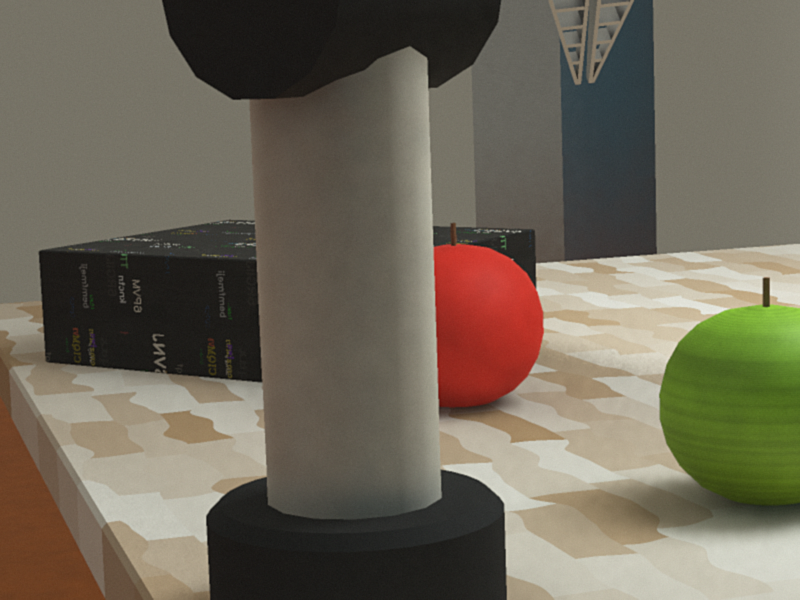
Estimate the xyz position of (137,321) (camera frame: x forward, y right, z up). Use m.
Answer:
(0.922, -0.135, -0.011)

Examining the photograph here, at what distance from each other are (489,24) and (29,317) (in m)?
0.69

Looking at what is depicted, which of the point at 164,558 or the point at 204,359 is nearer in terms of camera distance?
the point at 164,558

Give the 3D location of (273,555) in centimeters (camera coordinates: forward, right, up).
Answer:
(47.8, -3.4, -6.8)

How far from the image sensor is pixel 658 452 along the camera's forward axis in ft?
2.32

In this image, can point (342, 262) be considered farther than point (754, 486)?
No

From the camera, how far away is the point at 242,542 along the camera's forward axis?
0.48 meters

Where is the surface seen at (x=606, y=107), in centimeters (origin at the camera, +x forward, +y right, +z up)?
(214.9, 24.8, 23.1)

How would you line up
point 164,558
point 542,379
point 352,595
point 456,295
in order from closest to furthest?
1. point 352,595
2. point 164,558
3. point 456,295
4. point 542,379

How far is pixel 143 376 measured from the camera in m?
0.91

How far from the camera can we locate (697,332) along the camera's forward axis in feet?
2.02

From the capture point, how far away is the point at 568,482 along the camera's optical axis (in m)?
0.66

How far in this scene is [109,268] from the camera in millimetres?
928

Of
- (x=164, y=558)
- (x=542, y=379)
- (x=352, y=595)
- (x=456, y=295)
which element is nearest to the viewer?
(x=352, y=595)

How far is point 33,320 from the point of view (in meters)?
1.12

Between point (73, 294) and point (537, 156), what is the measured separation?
132.8cm

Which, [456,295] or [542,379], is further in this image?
[542,379]

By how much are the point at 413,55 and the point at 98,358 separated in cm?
49.5

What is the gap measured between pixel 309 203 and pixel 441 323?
0.30 metres

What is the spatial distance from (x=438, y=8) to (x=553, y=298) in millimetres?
663

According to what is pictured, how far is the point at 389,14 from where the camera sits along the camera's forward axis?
0.47 m

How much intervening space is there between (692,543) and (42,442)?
34.4 cm

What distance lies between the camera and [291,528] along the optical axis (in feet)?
1.58
